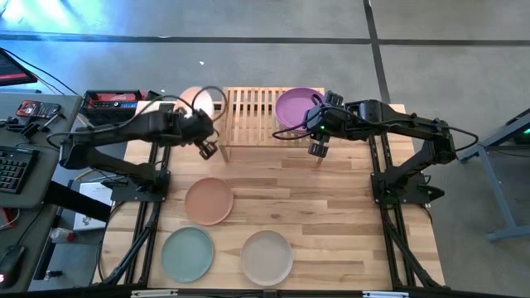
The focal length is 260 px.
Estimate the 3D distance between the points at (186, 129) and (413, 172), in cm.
69.2
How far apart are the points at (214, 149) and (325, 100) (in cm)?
36.0
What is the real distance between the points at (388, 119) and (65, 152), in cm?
80.1
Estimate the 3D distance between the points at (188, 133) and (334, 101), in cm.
40.9
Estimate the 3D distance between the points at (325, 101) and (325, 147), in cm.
12.9
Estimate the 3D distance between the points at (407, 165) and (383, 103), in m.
0.331
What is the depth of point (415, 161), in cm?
78.2
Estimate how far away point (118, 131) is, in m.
0.654
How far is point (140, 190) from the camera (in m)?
0.947
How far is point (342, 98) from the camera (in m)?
0.739
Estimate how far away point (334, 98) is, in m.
0.729
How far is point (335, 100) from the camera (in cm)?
73.2
